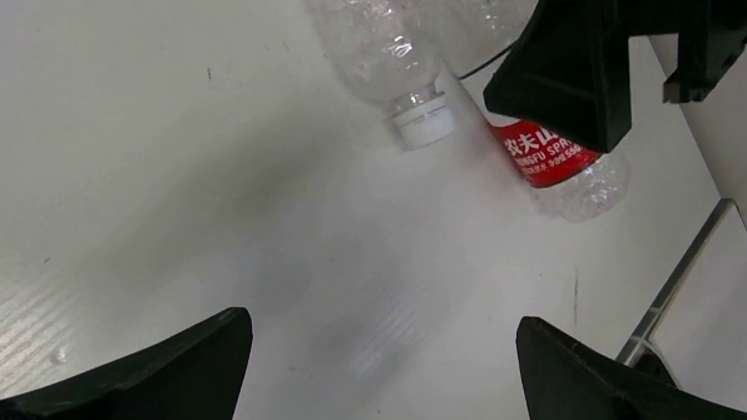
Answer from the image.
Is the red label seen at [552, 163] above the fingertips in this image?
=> Yes.
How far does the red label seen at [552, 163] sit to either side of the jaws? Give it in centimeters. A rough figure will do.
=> My estimate is 10 centimeters right.
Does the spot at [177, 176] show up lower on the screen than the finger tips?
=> No.
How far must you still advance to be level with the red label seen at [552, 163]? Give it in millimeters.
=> I'd say 168 millimeters.
